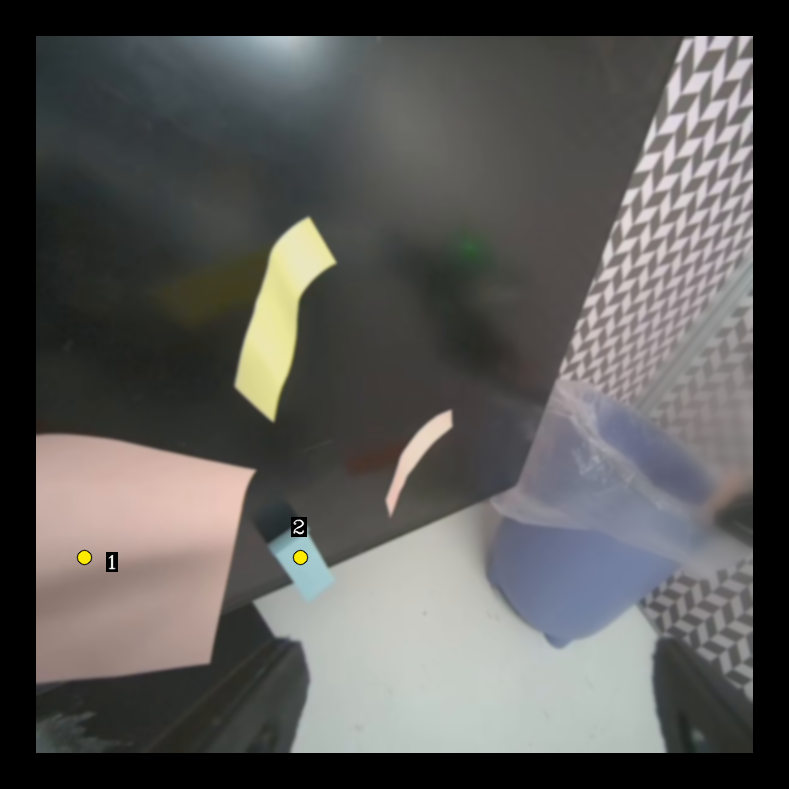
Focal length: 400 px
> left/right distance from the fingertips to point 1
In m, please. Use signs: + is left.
0.129
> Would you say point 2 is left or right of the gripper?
left
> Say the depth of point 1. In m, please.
0.142
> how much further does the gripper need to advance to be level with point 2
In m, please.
0.106
